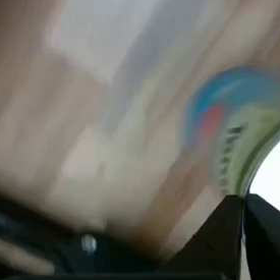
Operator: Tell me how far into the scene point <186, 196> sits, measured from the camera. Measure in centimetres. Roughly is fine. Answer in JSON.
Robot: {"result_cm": 23}
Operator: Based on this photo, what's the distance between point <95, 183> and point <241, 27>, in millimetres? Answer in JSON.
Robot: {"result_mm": 138}
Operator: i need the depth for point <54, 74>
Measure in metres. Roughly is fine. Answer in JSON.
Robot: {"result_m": 0.21}
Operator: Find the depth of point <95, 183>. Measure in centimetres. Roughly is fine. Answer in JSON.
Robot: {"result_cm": 23}
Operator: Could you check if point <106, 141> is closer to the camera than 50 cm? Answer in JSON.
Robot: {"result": true}
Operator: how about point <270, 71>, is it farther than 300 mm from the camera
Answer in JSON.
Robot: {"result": false}
